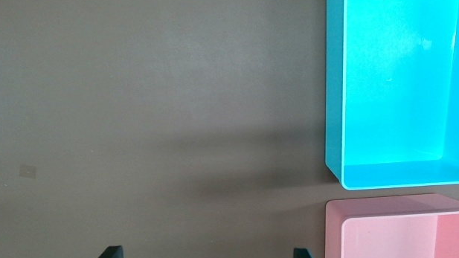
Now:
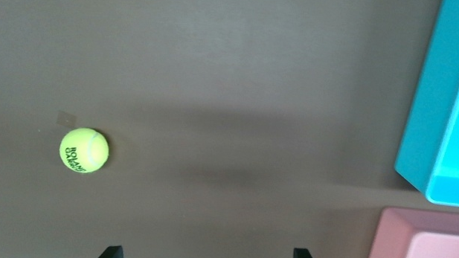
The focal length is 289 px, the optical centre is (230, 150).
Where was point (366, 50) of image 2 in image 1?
[272, 66]
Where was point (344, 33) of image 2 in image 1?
[249, 56]
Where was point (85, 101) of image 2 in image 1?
[41, 153]
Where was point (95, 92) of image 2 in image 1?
[48, 144]
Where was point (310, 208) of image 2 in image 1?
[258, 214]
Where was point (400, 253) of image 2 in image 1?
[338, 242]
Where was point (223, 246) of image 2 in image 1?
out of view
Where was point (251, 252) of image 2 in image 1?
out of view
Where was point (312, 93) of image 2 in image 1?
[234, 111]
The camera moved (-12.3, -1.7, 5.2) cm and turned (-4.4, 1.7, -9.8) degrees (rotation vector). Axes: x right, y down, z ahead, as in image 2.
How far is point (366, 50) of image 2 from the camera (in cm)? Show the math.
Match in image 1: (272, 66)
Lens distortion: small
Without the rotation = (272, 66) rotated by (4.4, -1.7, 9.8) degrees = (280, 50)
Shift in x = 280 - 366 = -86 px
Pixels from centre = 280 - 230 = 50 px
Depth = (focal length * move right - pixels from centre * move ahead) / shift = (289 * (-12.3) - 50 * 5.2) / (-86) = (-3554.7 - 260) / (-86) = -3814.7 / (-86) = 44.4 cm
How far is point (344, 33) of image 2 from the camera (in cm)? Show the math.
Match in image 1: (249, 56)
Lens distortion: small
Without the rotation = (249, 56) rotated by (4.4, -1.7, 9.8) degrees = (259, 35)
Shift in x = 259 - 344 = -85 px
Pixels from centre = 259 - 230 = 29 px
Depth = (focal length * move right - pixels from centre * move ahead) / shift = (289 * (-12.3) - 29 * 5.2) / (-85) = (-3554.7 - 150.8) / (-85) = -3705.5 / (-85) = 43.6 cm
